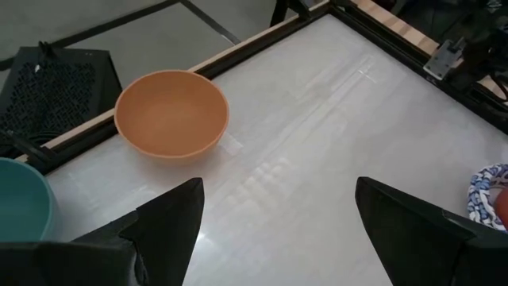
Tell me whether the jaws would still fall short of the teal bowl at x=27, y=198 once pushed 10 cm along their axis.
yes
Which way to the teal bowl from the tool tip, left or right?
left
As seen by the hand camera, should the hand move up or down to line up on the teal bowl?
down
